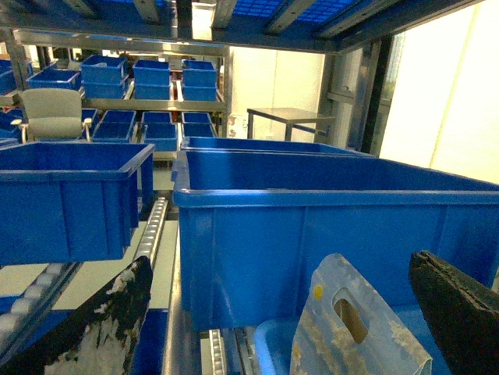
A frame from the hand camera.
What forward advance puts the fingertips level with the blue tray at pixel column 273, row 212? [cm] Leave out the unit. 20.6
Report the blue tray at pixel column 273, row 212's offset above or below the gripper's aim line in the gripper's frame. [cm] 12.1 down
